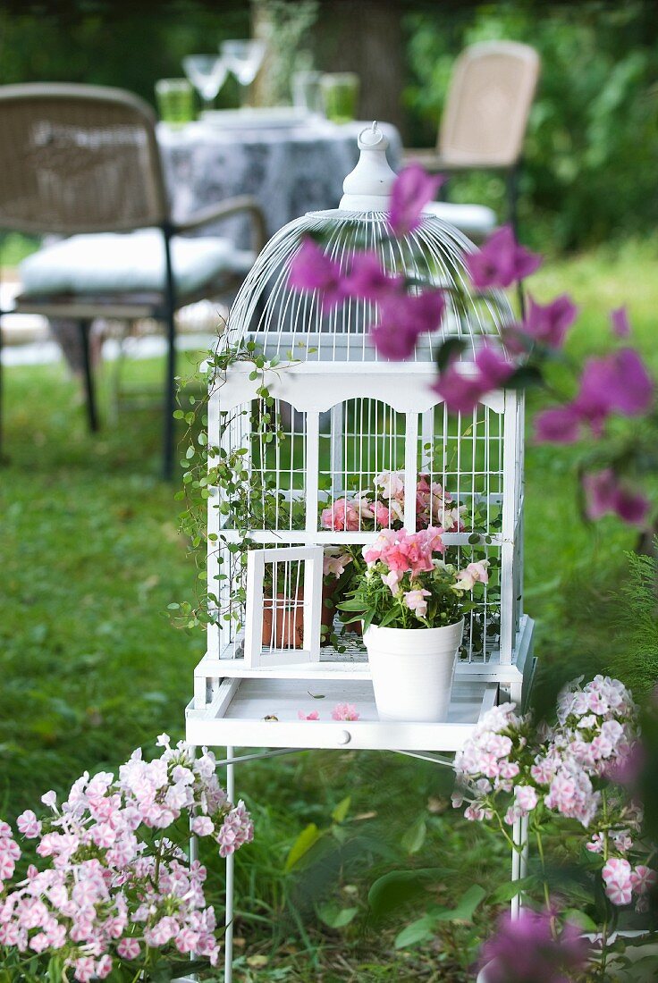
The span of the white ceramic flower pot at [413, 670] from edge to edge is 10 centimetres.
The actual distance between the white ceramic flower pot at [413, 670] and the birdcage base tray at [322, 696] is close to 17 centimetres.
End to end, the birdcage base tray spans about 31 centimetres.
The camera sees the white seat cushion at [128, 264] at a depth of 427 centimetres.
